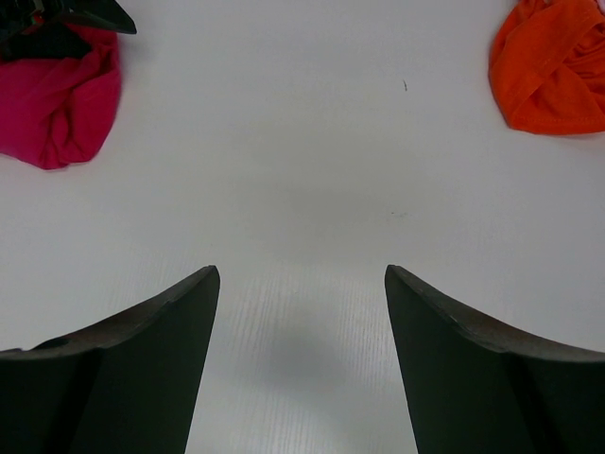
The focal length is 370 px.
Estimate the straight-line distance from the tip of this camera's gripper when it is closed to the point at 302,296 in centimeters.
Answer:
19.9

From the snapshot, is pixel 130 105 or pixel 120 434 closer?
pixel 120 434

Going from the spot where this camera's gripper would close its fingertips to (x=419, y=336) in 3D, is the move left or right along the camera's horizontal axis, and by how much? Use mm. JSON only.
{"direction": "right", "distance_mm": 35}

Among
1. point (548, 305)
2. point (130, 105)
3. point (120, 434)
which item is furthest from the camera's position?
point (130, 105)

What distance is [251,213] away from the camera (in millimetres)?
364

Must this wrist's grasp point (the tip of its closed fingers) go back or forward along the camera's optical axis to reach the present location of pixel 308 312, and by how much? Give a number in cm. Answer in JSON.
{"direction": "forward", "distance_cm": 19.1}

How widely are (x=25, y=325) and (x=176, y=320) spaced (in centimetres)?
32.8

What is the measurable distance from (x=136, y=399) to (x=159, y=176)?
1.072 feet

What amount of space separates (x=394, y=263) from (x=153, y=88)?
316 mm

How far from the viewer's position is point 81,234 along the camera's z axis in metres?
0.359

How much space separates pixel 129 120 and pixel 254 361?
28.1cm

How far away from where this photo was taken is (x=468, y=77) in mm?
403

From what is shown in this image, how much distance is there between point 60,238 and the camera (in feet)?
1.173

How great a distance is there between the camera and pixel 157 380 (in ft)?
0.298

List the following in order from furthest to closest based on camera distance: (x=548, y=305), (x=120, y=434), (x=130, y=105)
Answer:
(x=130, y=105) → (x=548, y=305) → (x=120, y=434)

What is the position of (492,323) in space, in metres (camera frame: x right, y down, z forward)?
(0.046, 0.022, 0.088)

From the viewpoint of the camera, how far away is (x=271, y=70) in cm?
40.5

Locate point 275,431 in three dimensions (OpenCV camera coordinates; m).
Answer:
(-0.024, 0.172, 0.316)

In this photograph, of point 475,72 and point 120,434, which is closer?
point 120,434

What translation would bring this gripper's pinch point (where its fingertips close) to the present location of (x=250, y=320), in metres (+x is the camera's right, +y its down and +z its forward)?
(-0.047, 0.063, 0.189)

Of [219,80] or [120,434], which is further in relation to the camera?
[219,80]

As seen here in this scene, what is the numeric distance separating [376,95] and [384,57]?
5.0 centimetres

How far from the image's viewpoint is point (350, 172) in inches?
14.76

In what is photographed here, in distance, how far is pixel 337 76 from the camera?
403 mm

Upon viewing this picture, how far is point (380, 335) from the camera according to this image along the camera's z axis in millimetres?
337

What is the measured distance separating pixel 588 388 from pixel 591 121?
0.430m

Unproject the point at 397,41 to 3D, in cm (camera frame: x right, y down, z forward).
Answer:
(10.6, -21.6, 41.5)
